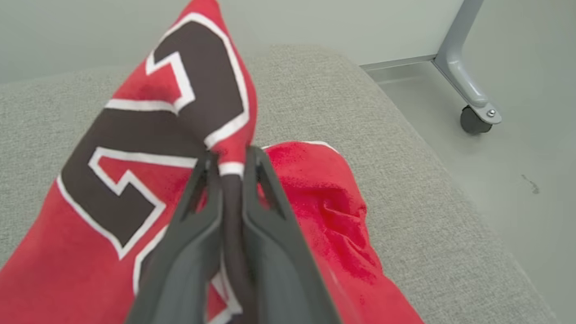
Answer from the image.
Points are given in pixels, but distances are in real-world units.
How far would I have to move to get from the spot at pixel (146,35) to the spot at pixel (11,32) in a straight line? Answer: Approx. 8.2 inches.
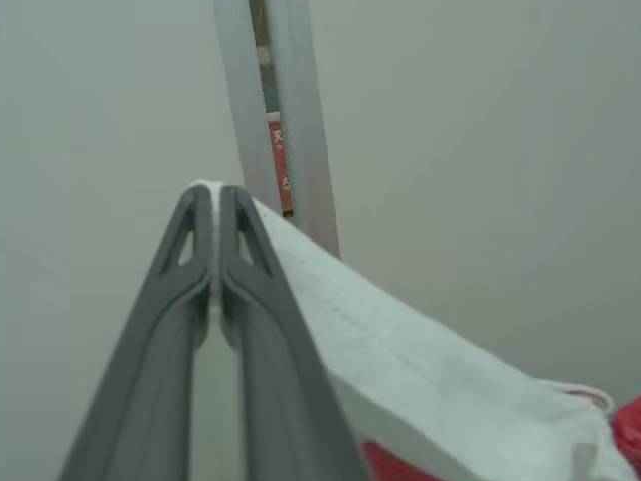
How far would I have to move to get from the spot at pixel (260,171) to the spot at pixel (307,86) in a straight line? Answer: Approx. 3.1 inches.
